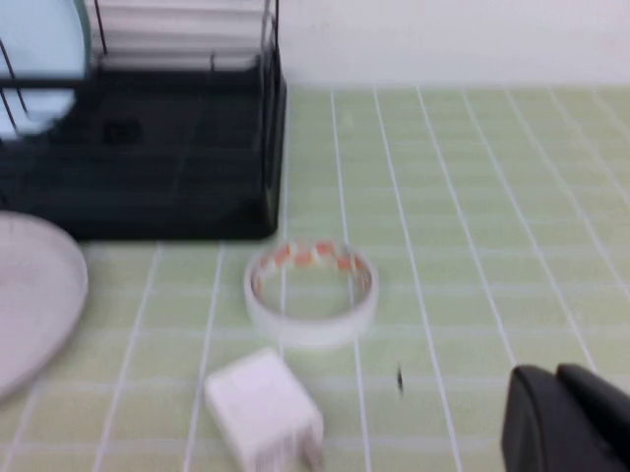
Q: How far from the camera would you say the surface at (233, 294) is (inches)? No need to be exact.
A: 18 in
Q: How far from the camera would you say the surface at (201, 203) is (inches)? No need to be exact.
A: 19 in
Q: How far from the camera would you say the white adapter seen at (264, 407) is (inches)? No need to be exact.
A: 13 in
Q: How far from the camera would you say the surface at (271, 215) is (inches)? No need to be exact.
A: 20 in
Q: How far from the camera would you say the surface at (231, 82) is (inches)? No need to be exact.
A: 27 in
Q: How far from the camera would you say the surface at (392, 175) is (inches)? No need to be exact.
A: 23 in
